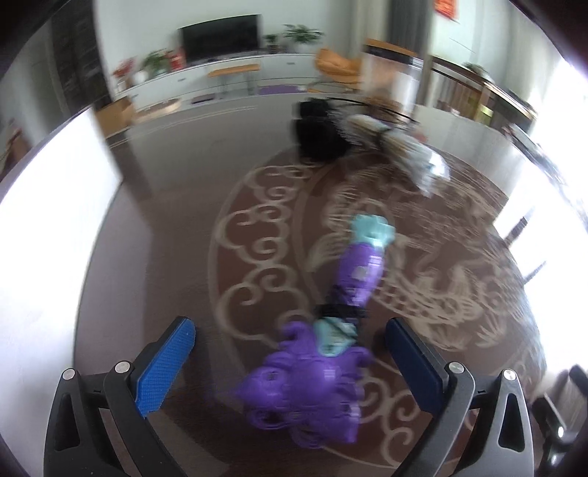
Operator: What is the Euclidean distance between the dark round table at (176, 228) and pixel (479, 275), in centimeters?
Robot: 24.0
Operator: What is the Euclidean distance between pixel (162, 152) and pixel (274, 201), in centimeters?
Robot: 18.1
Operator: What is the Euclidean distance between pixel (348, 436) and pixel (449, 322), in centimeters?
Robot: 9.5
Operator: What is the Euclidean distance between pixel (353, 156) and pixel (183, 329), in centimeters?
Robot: 21.4
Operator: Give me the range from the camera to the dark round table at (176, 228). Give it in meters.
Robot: 0.157
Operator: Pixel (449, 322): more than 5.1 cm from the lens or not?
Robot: Yep.
